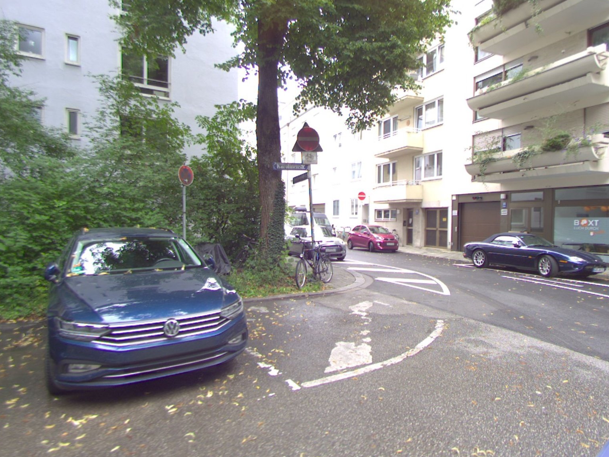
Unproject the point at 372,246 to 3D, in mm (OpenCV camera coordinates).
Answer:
(3728, 965, 21109)

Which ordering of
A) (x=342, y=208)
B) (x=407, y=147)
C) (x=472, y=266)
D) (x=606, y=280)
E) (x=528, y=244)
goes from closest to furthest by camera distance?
(x=606, y=280) < (x=528, y=244) < (x=472, y=266) < (x=407, y=147) < (x=342, y=208)

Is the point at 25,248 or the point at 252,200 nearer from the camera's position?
the point at 25,248

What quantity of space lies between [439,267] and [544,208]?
8.38 m

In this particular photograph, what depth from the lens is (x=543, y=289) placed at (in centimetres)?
867

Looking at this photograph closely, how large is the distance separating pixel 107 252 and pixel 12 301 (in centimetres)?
200

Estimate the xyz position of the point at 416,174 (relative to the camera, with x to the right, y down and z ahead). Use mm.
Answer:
(6736, -3101, 23270)

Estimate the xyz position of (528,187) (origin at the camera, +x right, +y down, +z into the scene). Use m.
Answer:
(9.41, -1.66, 16.11)

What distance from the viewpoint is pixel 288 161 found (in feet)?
31.6

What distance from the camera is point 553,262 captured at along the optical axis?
441 inches

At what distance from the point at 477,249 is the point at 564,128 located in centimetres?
476

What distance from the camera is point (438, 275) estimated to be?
11.1 m

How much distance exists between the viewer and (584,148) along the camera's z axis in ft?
40.2

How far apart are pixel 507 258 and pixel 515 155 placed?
4246 millimetres

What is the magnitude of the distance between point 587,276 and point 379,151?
14861mm

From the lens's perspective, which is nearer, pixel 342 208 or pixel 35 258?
pixel 35 258

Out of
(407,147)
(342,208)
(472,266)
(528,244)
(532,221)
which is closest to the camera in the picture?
(528,244)

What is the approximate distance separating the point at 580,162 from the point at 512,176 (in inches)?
110

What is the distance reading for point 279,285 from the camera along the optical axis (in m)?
9.03

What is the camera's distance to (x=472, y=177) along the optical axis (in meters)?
18.9

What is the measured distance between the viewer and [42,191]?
24.7ft

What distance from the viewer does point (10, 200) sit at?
740 cm

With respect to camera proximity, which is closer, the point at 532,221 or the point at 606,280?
the point at 606,280
